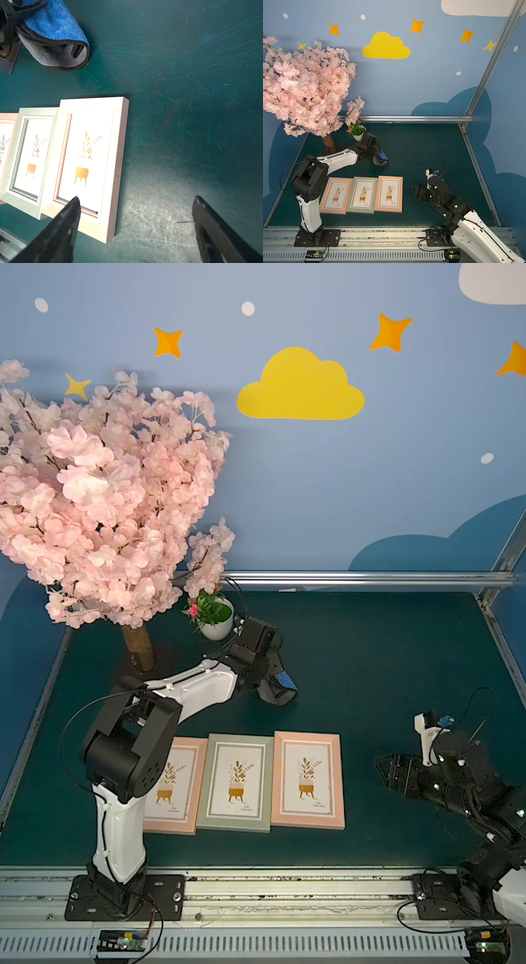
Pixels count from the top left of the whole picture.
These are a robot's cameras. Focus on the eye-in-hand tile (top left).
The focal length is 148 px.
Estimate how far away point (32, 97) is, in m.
0.373
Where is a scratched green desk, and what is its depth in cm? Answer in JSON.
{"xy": [219, 102], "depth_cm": 18.9}
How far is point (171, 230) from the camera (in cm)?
18.4
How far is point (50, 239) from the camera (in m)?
0.063
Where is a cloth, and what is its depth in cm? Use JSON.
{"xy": [57, 25], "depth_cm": 26.0}
